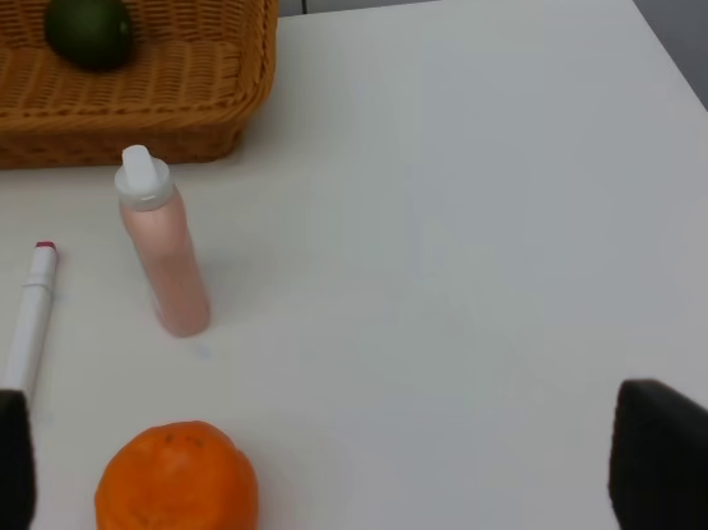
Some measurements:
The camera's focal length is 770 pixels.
1. Where does the tangerine lie vertically with respect to the gripper's line of approach, according to the wrist camera?
1. 15.6 cm down
2. 15.6 cm up
1
2. Give me the side offset to the tangerine, measured from the fingertips.
1. 5.6 cm right
2. 5.6 cm left
2
3. gripper pushed 30 cm where it points... still short of the tangerine?
1. Yes
2. No
2
